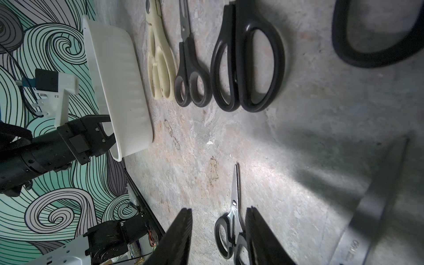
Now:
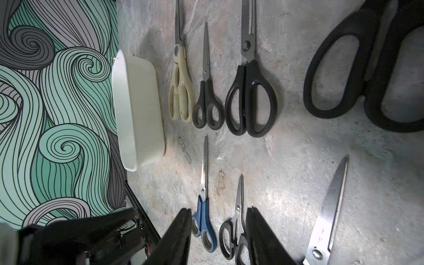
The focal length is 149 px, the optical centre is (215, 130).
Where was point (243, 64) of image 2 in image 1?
[231, 2]
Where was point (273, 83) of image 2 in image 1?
[278, 24]
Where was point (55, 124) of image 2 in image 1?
[39, 114]
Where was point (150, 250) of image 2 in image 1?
[152, 236]
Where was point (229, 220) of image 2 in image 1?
[225, 215]
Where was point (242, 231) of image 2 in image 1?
[241, 230]
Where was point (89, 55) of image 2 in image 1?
[64, 33]
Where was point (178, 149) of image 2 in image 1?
[165, 134]
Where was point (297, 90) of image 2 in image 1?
[319, 27]
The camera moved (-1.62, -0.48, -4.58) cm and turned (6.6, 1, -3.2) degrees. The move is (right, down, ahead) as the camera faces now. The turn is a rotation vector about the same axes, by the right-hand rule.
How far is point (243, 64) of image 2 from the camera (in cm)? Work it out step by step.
Match in image 1: (231, 2)
Lens distortion: small, but non-square pixels can throw off triangulation
Depth by eye ≈ 16.1 cm
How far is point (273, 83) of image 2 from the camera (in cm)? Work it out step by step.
Match in image 1: (278, 24)
Lens distortion: small, but non-square pixels can throw off triangulation
Depth by eye ≈ 14.3 cm
